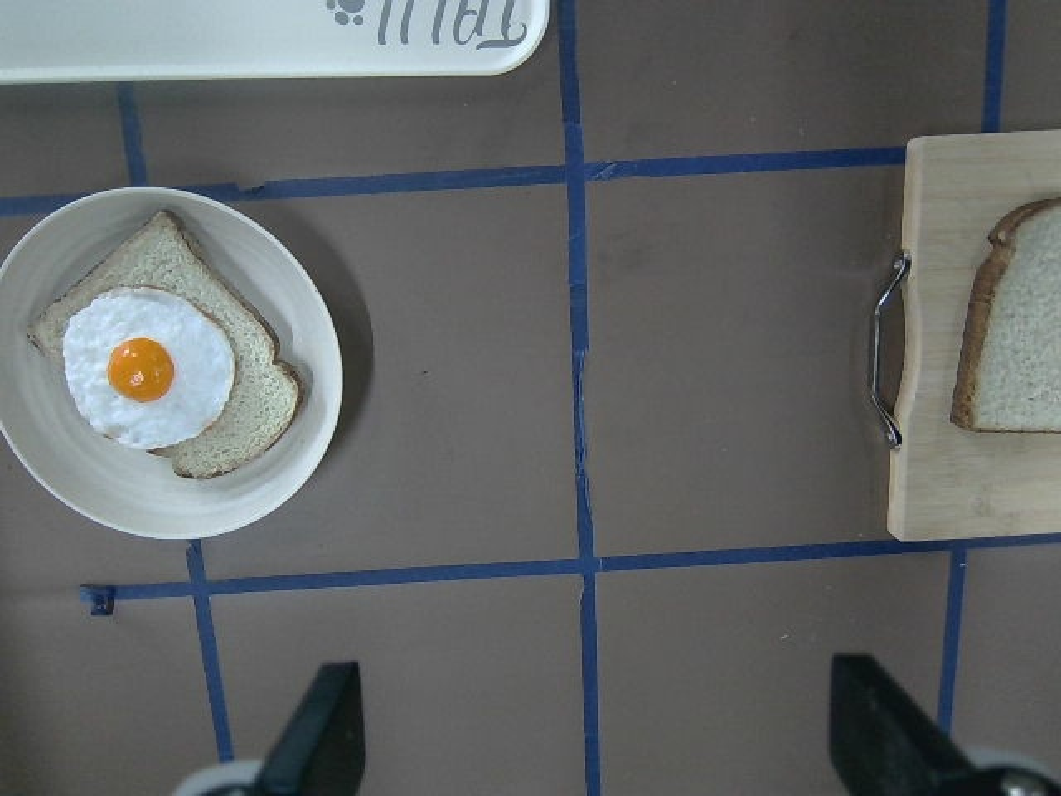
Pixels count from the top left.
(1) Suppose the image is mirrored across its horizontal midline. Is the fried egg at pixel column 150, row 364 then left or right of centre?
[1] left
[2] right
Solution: 1
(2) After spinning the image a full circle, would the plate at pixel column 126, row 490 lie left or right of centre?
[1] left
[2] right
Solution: 1
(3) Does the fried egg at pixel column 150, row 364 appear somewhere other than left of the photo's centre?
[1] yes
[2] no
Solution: 2
